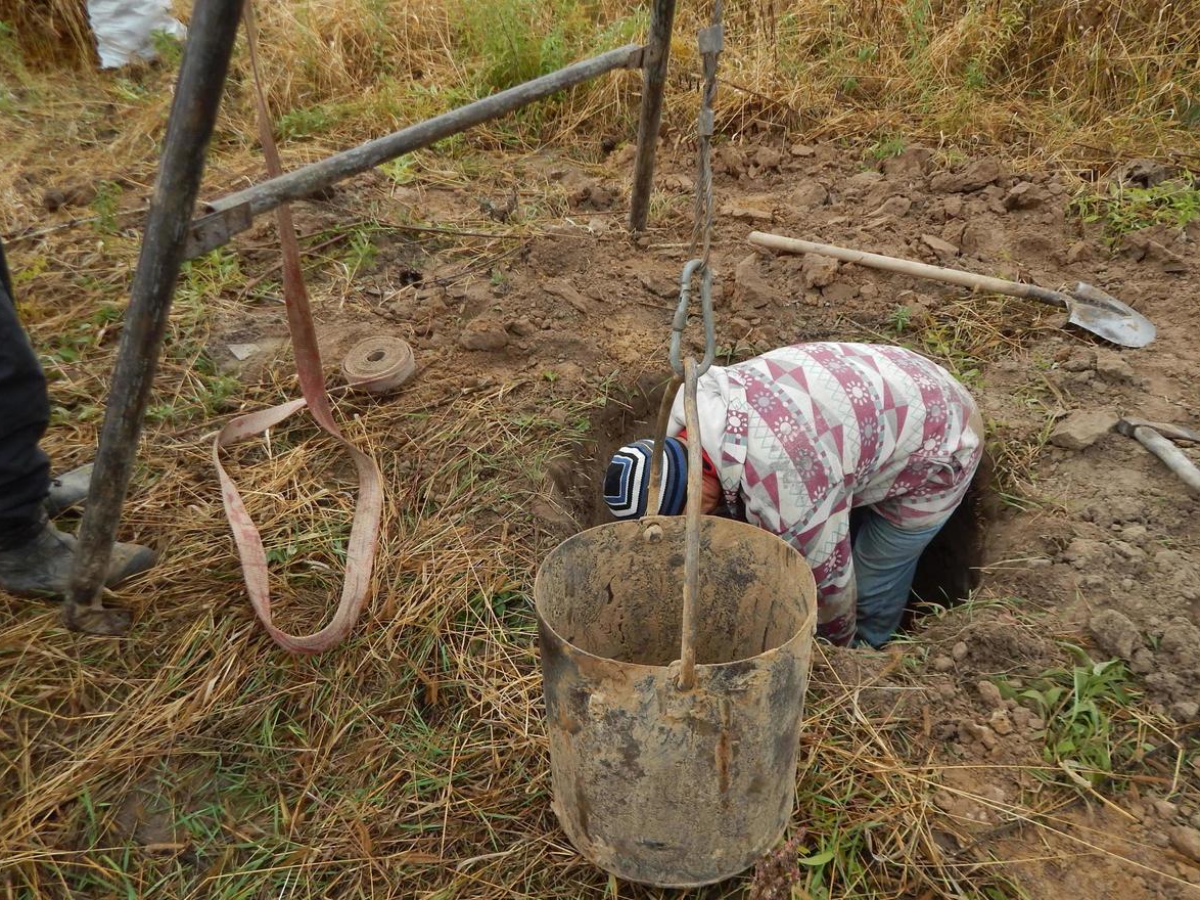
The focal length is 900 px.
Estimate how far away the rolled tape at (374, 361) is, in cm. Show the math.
Opposite edges: (341, 365), (416, 365)
Real span ≈ 23.5 cm
Apparent span = 416 − 341 = 75 px
Depth = focal length × real span / apparent span = 900 × 23.5 / 75 = 282.0 cm
